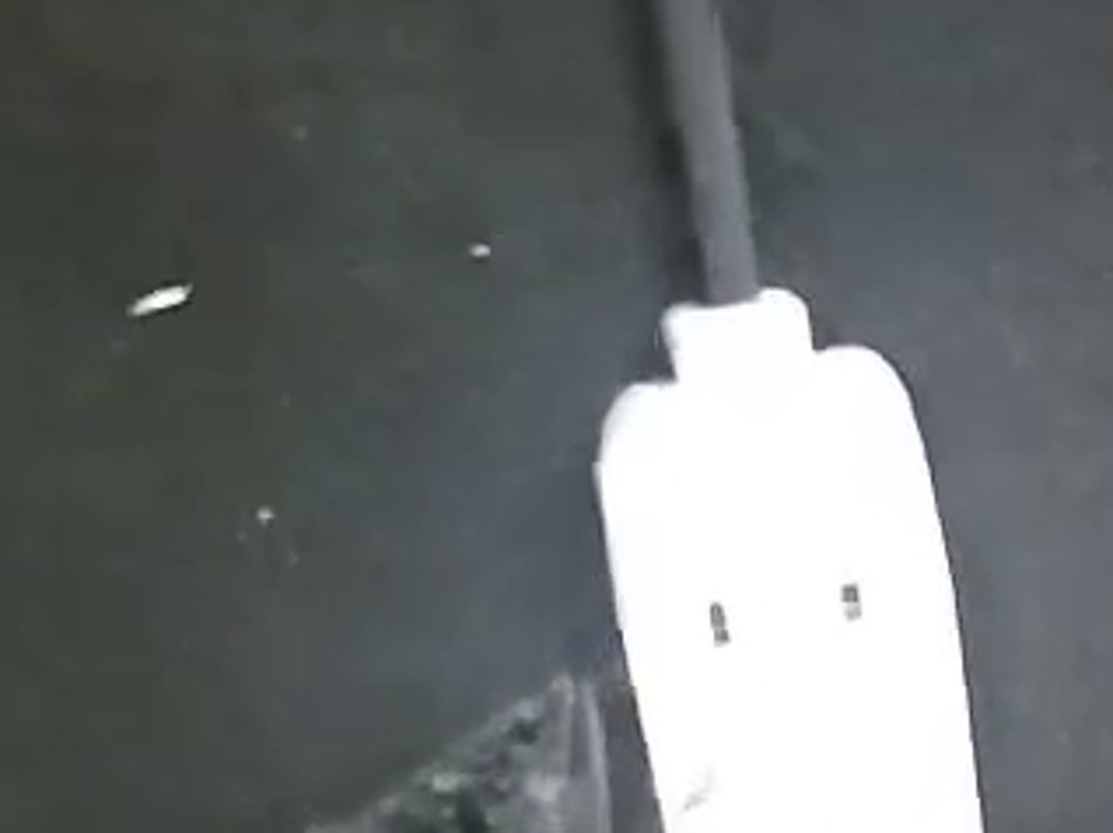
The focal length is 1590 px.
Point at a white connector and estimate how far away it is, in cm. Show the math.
Pixel: (764, 481)
Edge pixels: (651, 761), (968, 705)
Apparent size = √((968 - 651)² + (761 - 705)²) = 322 px
Real size ≈ 2.9 cm
Distance = focal length × real size / apparent size = 1590 × 2.9 / 322 = 14.3 cm
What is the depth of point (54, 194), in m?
0.143
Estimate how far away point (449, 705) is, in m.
0.165
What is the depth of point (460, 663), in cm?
16.3
